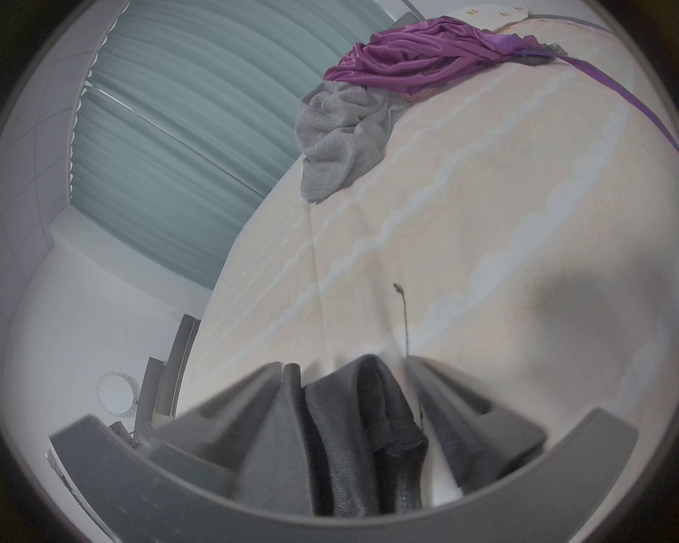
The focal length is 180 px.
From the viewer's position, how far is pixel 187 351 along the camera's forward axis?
1622 mm

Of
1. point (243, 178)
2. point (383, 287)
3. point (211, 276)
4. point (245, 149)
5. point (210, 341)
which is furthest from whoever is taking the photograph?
point (211, 276)

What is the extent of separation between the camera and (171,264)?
5.964 feet

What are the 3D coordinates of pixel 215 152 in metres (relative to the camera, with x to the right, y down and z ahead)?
(-0.981, -0.942, 1.113)

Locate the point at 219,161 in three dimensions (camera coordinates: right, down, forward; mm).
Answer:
(-962, -885, 1173)

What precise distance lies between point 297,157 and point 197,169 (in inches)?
34.37

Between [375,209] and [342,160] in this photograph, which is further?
[342,160]

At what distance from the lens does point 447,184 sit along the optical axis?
4.16 inches

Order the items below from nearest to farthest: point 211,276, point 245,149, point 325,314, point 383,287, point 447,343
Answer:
point 447,343
point 383,287
point 325,314
point 245,149
point 211,276

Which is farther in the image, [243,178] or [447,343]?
[243,178]

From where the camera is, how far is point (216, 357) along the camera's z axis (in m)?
0.31

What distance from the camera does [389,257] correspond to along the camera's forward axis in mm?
116

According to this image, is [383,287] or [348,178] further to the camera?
[348,178]

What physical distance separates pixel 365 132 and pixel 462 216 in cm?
16.7

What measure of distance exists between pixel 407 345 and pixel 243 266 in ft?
1.66

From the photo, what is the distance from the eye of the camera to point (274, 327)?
0.18 m

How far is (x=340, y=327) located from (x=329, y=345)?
0.01 m

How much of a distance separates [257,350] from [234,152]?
1.57 metres

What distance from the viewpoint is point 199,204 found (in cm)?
139.6

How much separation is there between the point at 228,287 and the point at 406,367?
0.61 meters

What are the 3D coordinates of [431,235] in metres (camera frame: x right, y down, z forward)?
(0.055, -0.021, 0.100)

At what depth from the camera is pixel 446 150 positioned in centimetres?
11.9

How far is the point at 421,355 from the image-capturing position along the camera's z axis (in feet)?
0.24
